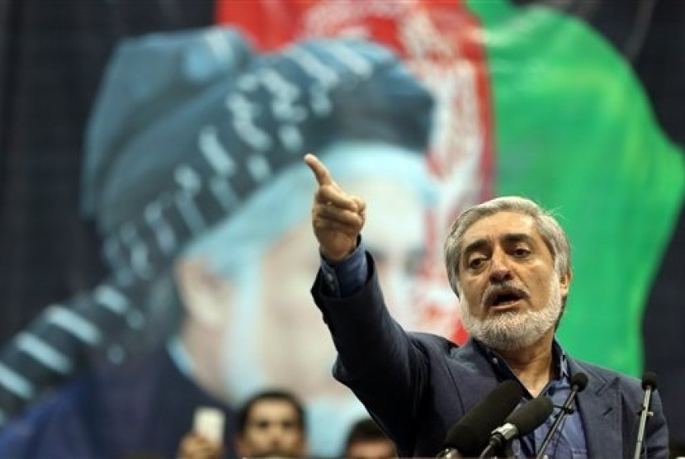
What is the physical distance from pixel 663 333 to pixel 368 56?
1560mm

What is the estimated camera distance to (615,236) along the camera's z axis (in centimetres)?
1052

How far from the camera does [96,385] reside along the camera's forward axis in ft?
35.1

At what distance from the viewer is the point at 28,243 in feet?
35.5

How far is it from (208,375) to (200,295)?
1.01 ft

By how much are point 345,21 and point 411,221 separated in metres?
0.85

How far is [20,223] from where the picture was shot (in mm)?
10836

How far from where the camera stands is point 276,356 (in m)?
10.5

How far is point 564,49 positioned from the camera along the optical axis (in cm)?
1069

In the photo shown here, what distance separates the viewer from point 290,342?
10547 millimetres

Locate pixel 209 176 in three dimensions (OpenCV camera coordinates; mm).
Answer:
(-514, -205, 10773)

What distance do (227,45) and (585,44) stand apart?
1.39 m

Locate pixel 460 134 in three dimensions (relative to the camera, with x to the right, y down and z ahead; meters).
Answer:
(0.45, -0.36, 10.65)

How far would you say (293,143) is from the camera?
35.3ft

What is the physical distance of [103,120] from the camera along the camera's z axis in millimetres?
10945

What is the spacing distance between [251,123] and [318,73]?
0.32 metres

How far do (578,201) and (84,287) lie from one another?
1934mm

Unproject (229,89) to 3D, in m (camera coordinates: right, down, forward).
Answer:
(-0.44, -0.54, 10.84)
